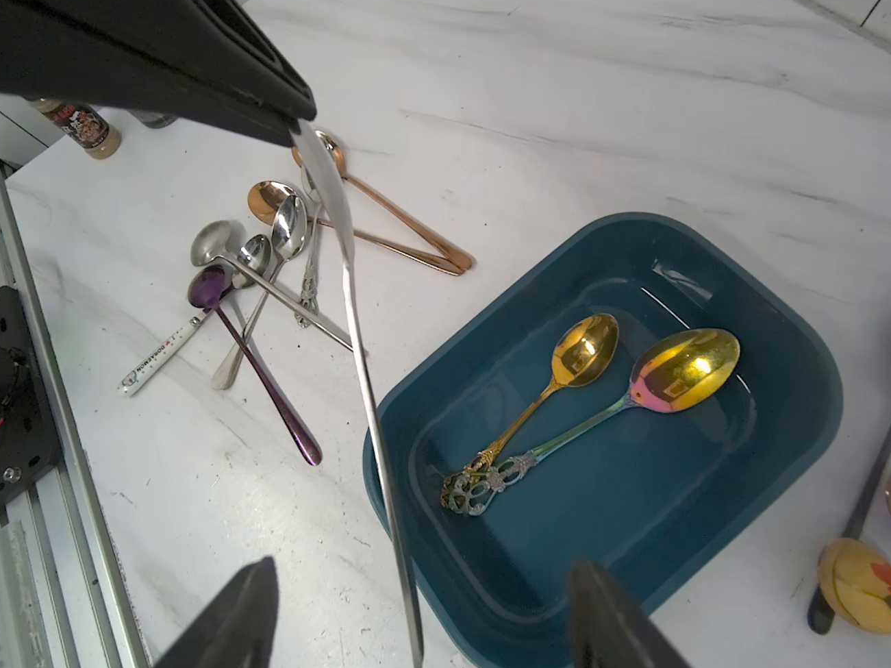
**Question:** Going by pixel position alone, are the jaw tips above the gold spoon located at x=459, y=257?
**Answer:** no

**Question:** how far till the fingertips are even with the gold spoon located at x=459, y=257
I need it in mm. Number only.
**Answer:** 296

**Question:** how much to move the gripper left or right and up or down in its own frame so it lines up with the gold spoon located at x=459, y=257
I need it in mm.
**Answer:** right: 29, then down: 34

